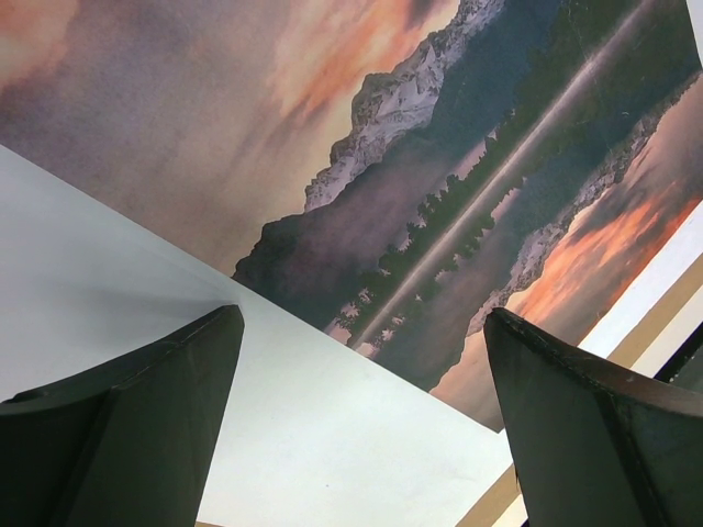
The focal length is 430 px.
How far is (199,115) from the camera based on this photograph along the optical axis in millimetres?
120

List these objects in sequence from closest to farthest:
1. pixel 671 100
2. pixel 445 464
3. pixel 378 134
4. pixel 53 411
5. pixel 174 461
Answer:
1. pixel 53 411
2. pixel 174 461
3. pixel 378 134
4. pixel 671 100
5. pixel 445 464

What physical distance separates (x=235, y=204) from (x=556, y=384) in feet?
0.334

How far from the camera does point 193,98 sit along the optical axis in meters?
0.117

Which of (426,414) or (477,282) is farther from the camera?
(426,414)

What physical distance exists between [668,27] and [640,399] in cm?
17.9

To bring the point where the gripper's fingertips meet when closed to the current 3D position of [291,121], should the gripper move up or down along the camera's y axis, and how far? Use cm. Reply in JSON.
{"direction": "up", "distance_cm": 6.3}

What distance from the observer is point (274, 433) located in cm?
18.1

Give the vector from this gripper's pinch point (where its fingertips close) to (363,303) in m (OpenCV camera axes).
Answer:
(0.001, -0.003, 0.022)

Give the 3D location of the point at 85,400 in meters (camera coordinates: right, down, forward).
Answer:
(-0.045, 0.023, 0.070)

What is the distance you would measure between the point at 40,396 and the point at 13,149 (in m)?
0.069

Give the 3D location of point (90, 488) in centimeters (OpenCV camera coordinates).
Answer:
(-4.4, 3.7, 7.0)

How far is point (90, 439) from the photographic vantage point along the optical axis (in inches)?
2.75

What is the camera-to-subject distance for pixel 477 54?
146 mm

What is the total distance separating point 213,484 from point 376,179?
5.60 inches

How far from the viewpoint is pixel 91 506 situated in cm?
7.3

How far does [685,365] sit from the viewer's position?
0.329 m

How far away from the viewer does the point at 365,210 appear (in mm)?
154

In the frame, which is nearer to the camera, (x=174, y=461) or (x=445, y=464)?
(x=174, y=461)

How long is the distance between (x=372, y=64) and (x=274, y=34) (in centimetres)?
3.2

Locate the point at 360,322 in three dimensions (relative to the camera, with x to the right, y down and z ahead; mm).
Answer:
(2, 24, 174)

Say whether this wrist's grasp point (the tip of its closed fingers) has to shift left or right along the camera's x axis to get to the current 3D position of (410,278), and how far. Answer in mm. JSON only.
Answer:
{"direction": "right", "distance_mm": 21}

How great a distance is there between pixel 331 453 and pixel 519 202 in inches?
5.60

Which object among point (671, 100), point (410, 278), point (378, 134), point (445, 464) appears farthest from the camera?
point (445, 464)

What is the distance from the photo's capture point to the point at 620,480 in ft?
0.231

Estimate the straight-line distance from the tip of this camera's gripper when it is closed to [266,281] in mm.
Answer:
35

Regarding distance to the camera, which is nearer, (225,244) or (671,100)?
(225,244)
